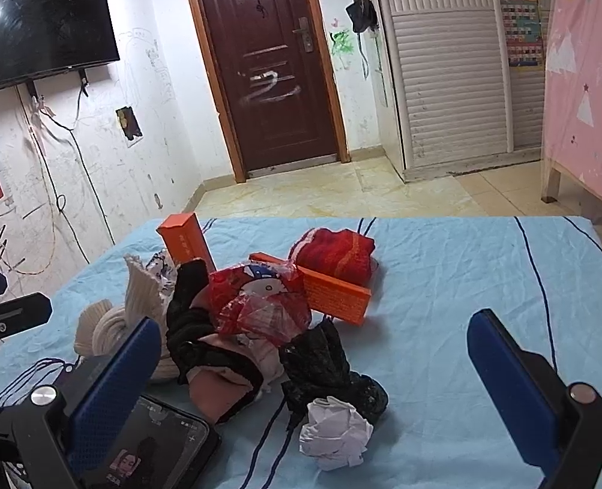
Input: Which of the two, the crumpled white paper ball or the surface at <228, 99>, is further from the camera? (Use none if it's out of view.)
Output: The surface at <228, 99>
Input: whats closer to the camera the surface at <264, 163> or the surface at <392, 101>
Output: The surface at <392, 101>
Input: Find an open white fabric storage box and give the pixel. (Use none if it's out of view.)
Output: none
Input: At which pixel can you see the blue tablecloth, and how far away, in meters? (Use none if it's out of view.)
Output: <477, 285>, 0.3 metres
